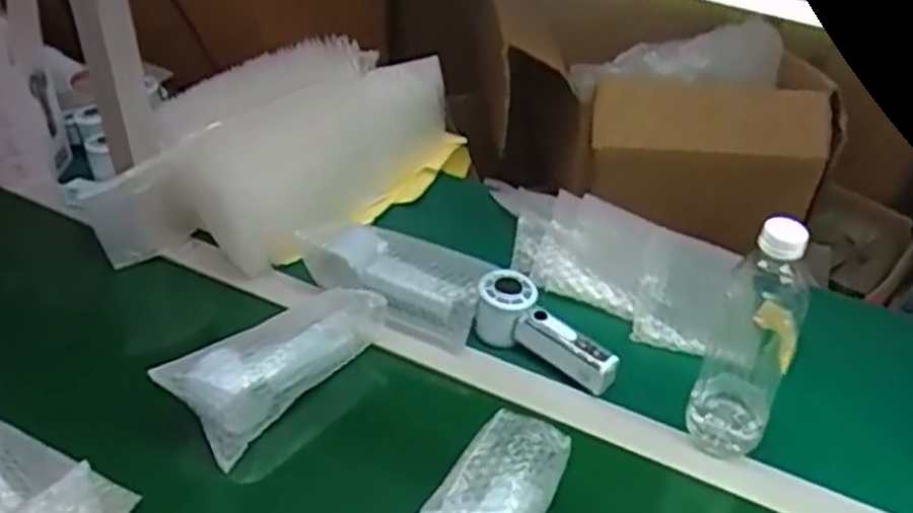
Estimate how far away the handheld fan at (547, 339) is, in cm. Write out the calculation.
Opposite edges: (477, 294), (619, 361)
Actual span ≈ 15.4 cm
Apparent span = √((619 - 477)² + (361 - 294)²) = 157 px
Focal length ≈ 800 px
Distance from the camera = focal length · actual span / apparent span = 800 · 15.4 / 157 = 78.5 cm
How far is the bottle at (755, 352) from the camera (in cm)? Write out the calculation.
Opposite edges: (795, 218), (714, 456)
Actual span ≈ 20.8 cm
Apparent span = √((795 - 714)² + (456 - 218)²) = 251 px
Distance from the camera = focal length · actual span / apparent span = 800 · 20.8 / 251 = 66.3 cm
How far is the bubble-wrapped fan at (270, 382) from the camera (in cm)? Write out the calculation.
Opposite edges: (205, 437), (385, 299)
Actual span ≈ 21.4 cm
Apparent span = √((385 - 205)² + (437 - 299)²) = 227 px
Distance from the camera = focal length · actual span / apparent span = 800 · 21.4 / 227 = 75.4 cm
